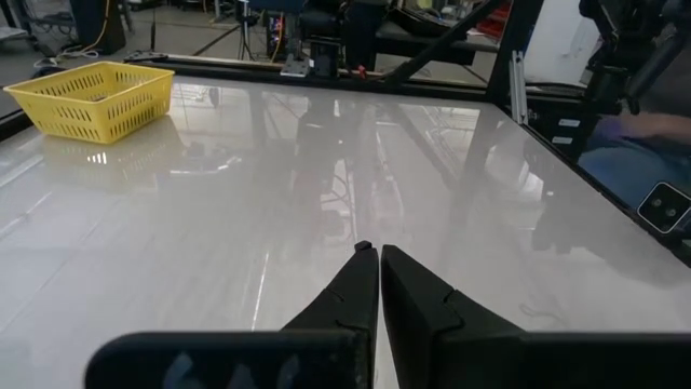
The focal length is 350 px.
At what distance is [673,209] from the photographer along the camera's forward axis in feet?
1.28

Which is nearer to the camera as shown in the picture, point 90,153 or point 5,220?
point 5,220

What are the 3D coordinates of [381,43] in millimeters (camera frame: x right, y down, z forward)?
(70, -325, 737)

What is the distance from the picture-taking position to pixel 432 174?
490 millimetres

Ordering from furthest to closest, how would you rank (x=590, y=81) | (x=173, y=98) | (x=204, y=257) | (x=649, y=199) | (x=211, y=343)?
(x=590, y=81) → (x=173, y=98) → (x=649, y=199) → (x=204, y=257) → (x=211, y=343)

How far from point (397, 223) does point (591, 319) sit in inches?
7.88

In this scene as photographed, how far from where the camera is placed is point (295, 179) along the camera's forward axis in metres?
0.45

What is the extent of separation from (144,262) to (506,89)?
0.72 meters

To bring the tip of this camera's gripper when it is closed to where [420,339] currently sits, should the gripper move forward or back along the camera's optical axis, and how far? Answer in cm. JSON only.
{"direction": "back", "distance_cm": 4.3}

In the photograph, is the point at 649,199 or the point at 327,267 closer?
the point at 327,267

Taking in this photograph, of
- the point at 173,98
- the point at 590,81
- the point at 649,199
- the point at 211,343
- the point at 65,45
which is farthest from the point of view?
the point at 65,45

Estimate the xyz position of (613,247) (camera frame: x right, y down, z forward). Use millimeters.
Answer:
(305, 58, 398)

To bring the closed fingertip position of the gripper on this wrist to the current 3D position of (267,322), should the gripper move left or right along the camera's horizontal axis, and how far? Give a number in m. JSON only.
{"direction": "left", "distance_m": 0.075}

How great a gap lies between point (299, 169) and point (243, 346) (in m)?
0.44

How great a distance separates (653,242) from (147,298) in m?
0.54

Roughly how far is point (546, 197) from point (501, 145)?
0.14 metres

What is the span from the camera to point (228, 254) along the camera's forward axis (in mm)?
334

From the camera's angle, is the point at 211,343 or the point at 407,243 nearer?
the point at 211,343

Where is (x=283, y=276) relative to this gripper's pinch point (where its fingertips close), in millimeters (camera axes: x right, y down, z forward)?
(-69, 53, 210)

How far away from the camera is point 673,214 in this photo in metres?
0.39

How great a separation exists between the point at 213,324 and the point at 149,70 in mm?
451

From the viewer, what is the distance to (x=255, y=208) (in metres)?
0.39

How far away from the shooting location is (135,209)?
37.2 cm

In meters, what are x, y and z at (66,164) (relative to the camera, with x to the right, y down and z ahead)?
(-0.344, -0.040, 0.422)

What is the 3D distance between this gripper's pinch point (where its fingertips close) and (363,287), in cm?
3.5

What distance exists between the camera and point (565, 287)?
0.34 m

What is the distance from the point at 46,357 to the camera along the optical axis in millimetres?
238
